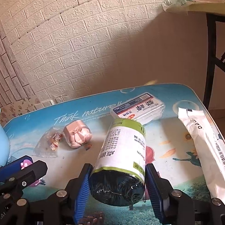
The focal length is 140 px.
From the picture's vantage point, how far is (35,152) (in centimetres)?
23.3

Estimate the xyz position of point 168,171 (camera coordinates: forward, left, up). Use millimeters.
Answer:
(144, -66, -68)

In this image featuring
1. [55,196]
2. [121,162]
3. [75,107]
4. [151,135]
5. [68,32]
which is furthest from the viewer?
[68,32]

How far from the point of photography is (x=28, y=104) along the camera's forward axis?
0.93 m

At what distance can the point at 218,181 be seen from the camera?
9.8cm

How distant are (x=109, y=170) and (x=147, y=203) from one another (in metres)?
0.07

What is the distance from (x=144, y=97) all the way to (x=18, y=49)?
851 mm

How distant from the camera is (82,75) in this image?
0.77 meters

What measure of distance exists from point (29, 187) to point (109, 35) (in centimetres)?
67.2

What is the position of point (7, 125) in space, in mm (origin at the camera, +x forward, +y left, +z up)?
(384, 363, -33)

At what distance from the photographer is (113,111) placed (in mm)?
225

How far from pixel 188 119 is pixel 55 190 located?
8.30 inches

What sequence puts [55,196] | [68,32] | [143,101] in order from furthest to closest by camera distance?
[68,32] → [143,101] → [55,196]

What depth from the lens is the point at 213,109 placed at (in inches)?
31.32

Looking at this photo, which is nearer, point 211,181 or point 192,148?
point 211,181

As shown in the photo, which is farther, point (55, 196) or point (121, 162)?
point (121, 162)

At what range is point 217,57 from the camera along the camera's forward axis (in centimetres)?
49.0

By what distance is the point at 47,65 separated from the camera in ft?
2.41

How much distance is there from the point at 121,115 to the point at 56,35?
665 millimetres

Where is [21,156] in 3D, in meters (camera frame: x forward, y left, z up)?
(0.237, 0.192, -0.084)

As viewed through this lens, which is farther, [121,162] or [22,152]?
[22,152]

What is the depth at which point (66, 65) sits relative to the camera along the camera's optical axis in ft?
2.39

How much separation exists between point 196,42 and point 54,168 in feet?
2.56
